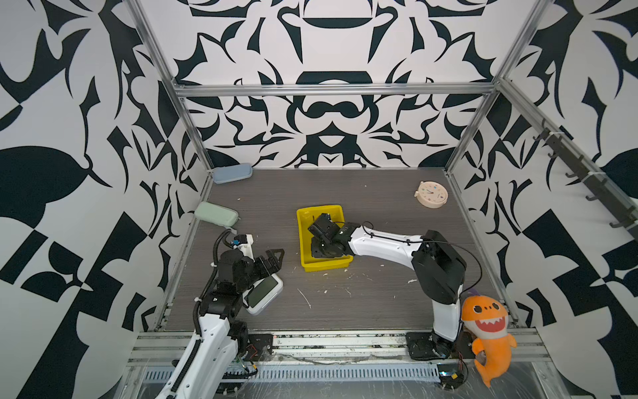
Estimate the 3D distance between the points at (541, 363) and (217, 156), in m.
1.414
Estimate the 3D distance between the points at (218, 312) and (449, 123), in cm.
111.1
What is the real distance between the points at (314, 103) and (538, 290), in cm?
99.5
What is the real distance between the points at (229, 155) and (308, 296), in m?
0.758
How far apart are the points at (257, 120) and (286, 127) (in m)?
0.126
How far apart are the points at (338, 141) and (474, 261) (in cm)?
79.3
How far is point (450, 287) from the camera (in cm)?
49.5
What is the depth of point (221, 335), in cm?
55.3
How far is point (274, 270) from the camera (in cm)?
73.8
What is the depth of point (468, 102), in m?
1.020
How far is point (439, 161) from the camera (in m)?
1.253
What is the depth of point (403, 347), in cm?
76.5
